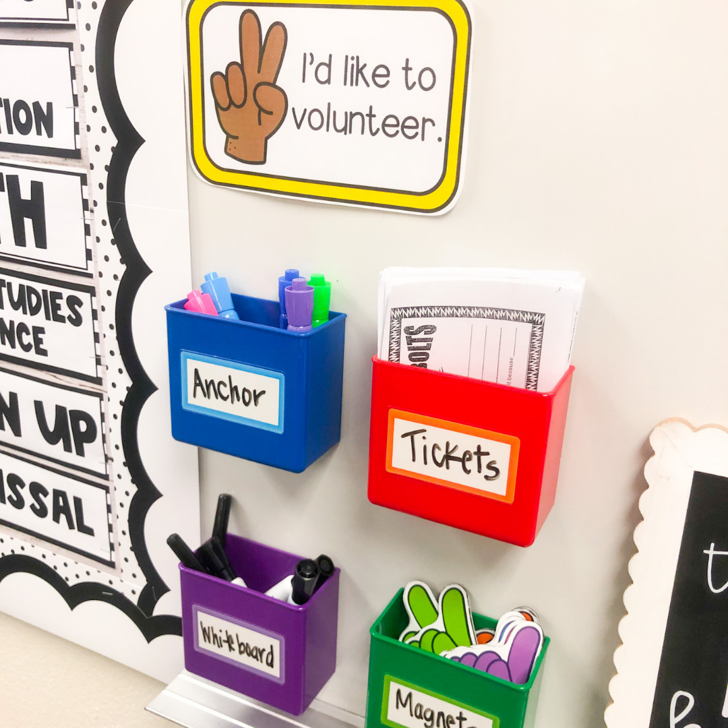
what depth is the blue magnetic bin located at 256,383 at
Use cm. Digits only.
61.9
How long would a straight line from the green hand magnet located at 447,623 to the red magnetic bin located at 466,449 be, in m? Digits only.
0.137
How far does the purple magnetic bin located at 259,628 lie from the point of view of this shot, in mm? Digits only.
665
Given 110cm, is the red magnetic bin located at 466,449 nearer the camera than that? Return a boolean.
True
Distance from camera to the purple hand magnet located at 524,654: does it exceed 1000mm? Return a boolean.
False
